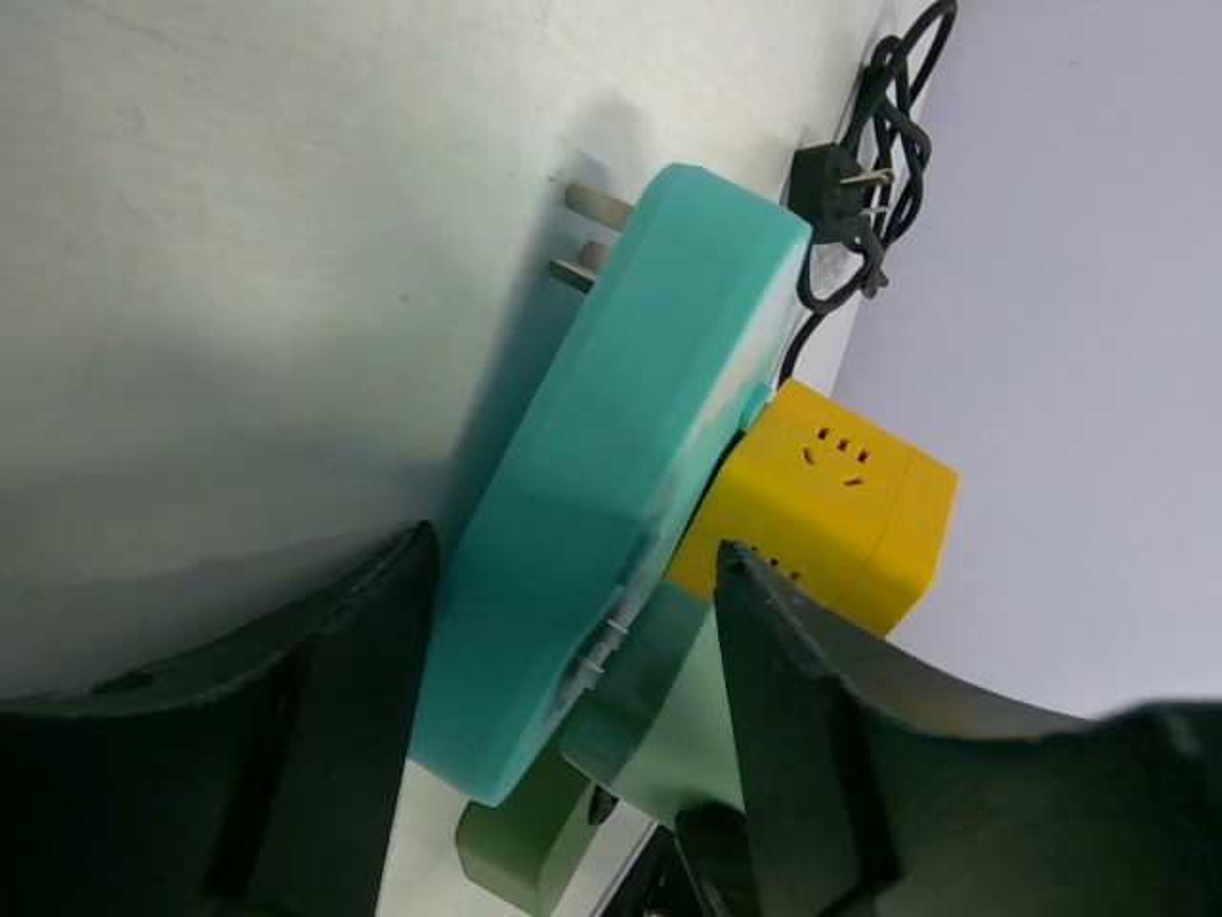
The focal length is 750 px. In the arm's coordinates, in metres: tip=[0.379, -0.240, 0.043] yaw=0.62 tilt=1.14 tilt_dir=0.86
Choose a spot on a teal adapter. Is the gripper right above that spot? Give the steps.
Teal adapter: at (611, 459)
Spot straight below the gripper: (578, 552)
Error right in the image ≈ 0.004 m
Error up in the image ≈ 0.023 m
Image right, in the arm's axes = (cos(yaw), sin(yaw)) = (cos(0.62), sin(0.62)) = (0.814, 0.581)
Image up, in the arm's axes = (-sin(yaw), cos(yaw)) = (-0.581, 0.814)
Move = error right * image right + error up * image up = 0.004 * (0.814, 0.581) + 0.023 * (-0.581, 0.814) = (-0.010, 0.021) m
New position = tip + move = (0.379, -0.240) + (-0.010, 0.021) = (0.369, -0.219) m
Length of the move = sqrt((-0.010)^2 + 0.021^2) = 0.023 m
Lined up (within 0.02 m)? 0.023 >= 0.02, so no
